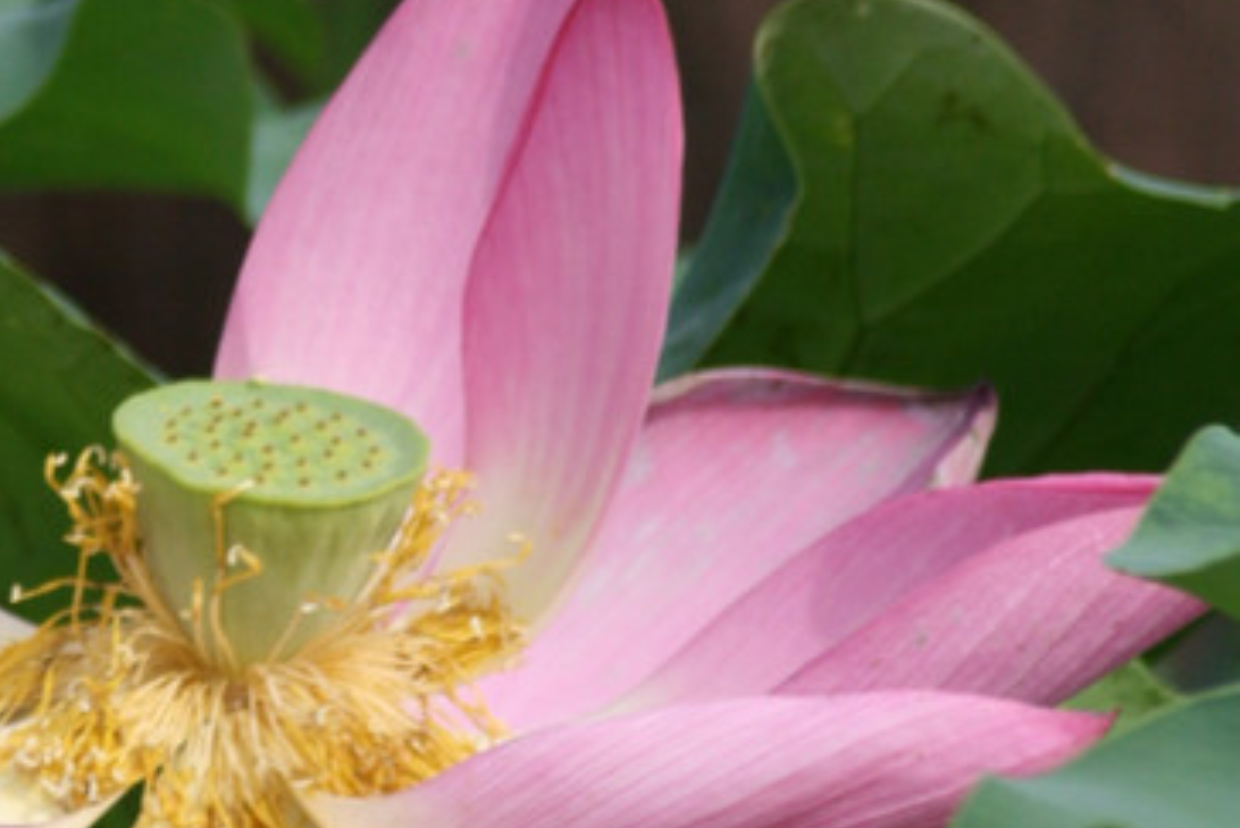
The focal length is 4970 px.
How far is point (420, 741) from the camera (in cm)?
71.6
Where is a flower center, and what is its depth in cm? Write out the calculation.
Position in the image: (250, 621)
Endpoints: (11, 771), (468, 485)
Size in pixels = √((468 - 11)² + (771 - 485)²) = 539 px
Actual size ≈ 7.7 cm
Depth = focal length · actual size / size in pixels = 4970 · 7.7 / 539 = 71.0 cm
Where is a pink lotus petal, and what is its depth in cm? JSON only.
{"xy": [700, 802], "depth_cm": 62.6}
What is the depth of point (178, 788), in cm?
70.1
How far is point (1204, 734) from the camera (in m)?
0.649
